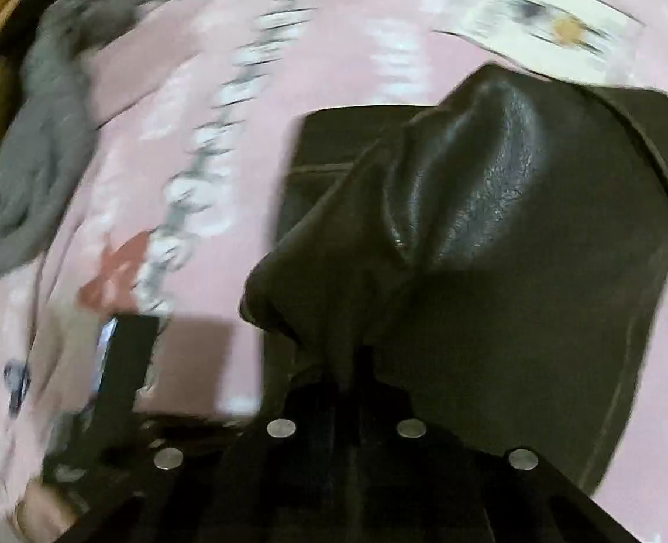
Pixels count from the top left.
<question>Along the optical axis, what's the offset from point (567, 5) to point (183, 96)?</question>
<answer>145 millimetres</answer>
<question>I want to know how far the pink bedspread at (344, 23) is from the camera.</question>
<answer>342 millimetres</answer>
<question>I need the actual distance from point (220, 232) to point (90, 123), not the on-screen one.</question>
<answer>290 millimetres</answer>
